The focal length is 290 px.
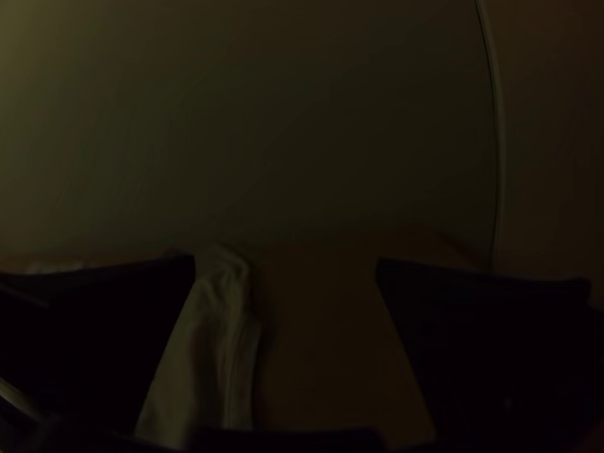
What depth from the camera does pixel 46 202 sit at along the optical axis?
0.546 m

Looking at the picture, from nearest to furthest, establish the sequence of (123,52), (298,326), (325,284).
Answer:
(298,326) → (325,284) → (123,52)

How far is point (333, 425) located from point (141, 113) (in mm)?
624

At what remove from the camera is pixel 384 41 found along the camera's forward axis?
0.499 m

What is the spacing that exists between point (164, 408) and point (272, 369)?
0.366ft

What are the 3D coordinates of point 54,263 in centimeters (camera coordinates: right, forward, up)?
(-62.2, 52.8, -12.0)

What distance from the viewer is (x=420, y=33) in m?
0.496

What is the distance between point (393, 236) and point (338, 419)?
0.390 meters

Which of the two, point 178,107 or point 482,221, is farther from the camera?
point 482,221

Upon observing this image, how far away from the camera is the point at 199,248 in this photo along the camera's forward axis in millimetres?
606

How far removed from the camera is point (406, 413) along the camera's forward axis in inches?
7.33

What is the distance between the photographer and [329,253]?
0.504 metres

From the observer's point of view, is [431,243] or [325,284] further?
[431,243]

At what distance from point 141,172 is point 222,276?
309mm

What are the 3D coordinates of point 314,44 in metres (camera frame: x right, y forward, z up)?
(0.029, 0.494, 0.360)

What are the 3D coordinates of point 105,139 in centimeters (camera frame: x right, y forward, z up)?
(-44.1, 51.5, 18.3)

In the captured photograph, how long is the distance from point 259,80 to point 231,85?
5.6 centimetres

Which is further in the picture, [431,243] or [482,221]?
[482,221]

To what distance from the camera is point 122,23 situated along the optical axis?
43.2 cm

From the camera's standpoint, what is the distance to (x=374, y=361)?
0.831 feet

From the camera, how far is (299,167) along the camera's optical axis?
0.568m

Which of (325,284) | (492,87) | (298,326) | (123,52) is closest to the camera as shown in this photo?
(298,326)

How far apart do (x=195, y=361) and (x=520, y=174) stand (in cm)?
81.7
